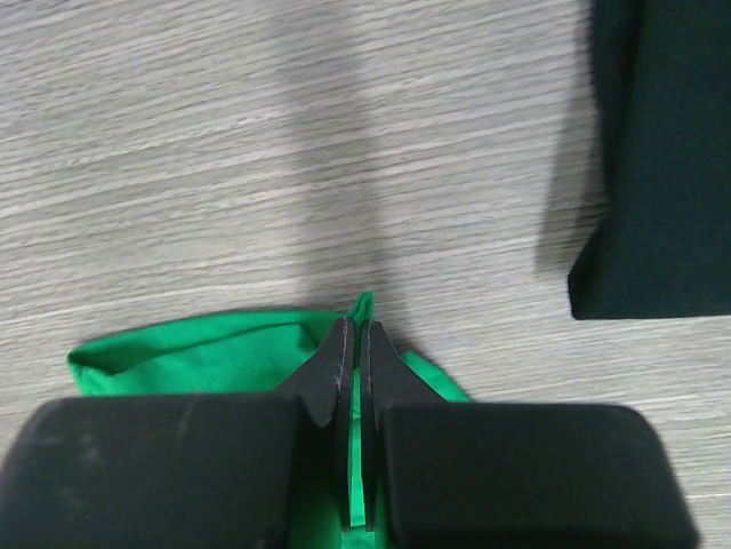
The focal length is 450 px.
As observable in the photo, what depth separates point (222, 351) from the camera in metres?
0.178

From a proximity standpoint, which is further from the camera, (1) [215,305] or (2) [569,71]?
(1) [215,305]

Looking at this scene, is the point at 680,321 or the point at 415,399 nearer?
the point at 415,399

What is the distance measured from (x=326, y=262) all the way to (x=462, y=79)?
0.077m

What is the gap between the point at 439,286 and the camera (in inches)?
6.53

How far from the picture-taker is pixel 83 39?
14.6cm

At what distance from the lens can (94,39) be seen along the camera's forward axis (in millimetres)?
146

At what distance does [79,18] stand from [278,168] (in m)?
0.079

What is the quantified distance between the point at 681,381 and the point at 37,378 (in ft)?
0.881

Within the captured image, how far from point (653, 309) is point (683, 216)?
28 millimetres

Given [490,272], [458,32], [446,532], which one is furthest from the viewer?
[490,272]

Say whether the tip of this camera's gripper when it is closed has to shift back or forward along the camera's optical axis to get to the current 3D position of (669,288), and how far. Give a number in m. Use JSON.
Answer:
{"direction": "back", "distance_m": 0.020}

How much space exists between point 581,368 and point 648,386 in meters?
0.027

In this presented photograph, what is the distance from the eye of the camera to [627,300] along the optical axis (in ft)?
0.434

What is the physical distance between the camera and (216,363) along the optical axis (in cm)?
17.9

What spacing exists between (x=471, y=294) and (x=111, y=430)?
5.71 inches

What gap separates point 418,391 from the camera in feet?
0.281

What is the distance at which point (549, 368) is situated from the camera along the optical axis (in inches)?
6.86

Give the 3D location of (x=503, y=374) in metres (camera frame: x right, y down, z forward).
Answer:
(0.054, 0.040, 0.177)

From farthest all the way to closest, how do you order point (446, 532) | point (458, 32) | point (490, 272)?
point (490, 272)
point (458, 32)
point (446, 532)

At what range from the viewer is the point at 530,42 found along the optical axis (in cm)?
13.7

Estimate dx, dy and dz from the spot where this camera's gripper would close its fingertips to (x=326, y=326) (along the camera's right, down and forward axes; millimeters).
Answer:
(-13, 2, 24)

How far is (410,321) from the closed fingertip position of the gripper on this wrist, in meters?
0.030

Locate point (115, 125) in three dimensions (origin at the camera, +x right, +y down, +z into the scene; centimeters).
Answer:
(-8.8, -5.2, 15.5)

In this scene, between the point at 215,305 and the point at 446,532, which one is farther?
the point at 215,305

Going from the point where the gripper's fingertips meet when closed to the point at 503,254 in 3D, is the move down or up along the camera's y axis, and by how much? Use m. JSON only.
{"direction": "up", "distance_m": 0.025}

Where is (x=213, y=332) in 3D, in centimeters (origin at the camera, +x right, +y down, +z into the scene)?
(-6.1, 2.3, 17.8)
